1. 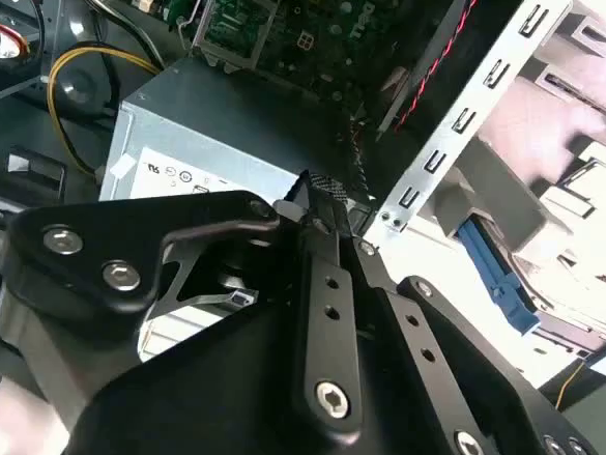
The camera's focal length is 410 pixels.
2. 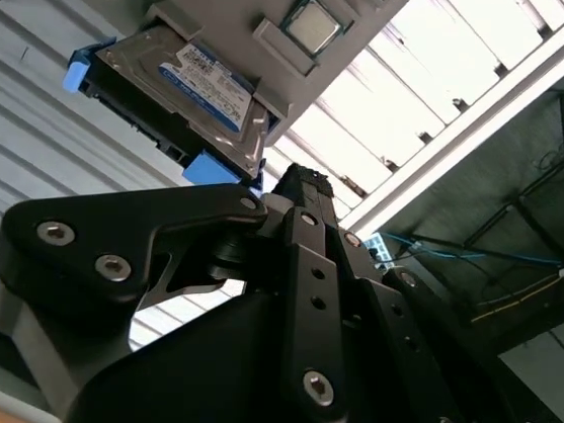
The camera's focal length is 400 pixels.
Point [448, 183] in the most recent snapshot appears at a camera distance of 126.5 centimetres.
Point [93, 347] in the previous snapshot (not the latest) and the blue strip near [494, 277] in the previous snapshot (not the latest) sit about 29.5 centimetres from each other.
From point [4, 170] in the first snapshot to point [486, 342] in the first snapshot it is 24.4 centimetres.
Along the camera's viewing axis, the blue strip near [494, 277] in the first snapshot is 30.5 centimetres out.
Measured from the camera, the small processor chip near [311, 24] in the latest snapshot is 30.5 centimetres away.
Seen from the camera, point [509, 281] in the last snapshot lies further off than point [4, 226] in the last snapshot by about 135.7 centimetres.
